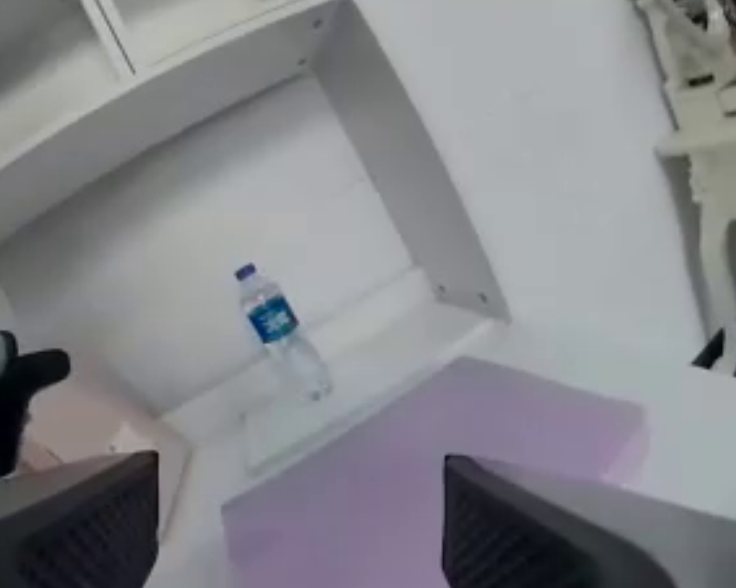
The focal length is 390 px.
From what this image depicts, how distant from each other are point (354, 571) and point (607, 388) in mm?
284

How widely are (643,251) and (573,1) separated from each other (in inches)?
25.26

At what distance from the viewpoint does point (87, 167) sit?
1.595 feet

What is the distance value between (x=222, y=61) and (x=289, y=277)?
1.289 ft

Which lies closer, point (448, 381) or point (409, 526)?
point (409, 526)

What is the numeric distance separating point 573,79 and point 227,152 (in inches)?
31.21

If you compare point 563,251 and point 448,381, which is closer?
point 448,381

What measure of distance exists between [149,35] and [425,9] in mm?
541

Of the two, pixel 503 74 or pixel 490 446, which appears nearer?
pixel 490 446

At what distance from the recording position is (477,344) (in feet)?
1.82

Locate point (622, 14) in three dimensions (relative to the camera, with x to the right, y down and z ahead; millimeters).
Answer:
(707, -718, 836)

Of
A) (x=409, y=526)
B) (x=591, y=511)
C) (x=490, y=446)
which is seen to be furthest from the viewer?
(x=490, y=446)

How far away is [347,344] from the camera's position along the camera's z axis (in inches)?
28.65

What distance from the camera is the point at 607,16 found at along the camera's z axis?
2.694 feet

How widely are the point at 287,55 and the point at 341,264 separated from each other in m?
0.38

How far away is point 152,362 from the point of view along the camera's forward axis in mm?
662

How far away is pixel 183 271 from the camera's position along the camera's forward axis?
2.149 feet

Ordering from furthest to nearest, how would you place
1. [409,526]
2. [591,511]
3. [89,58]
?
1. [89,58]
2. [409,526]
3. [591,511]

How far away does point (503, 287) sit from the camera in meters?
0.55

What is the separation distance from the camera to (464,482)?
0.273 ft

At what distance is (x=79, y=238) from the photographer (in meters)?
0.59

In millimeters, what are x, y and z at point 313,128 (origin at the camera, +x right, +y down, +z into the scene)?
(-95, -305, 683)

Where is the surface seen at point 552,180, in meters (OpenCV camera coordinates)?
(0.411, -0.242, 0.826)
